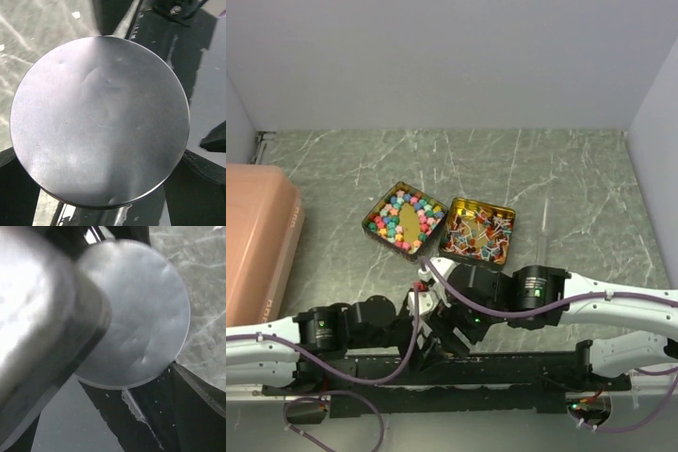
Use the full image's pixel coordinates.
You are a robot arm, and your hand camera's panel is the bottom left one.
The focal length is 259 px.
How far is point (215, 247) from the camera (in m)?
0.268
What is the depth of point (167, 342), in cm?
15.0
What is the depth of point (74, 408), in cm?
35.7
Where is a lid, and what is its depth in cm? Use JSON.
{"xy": [139, 313], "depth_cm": 14.1}
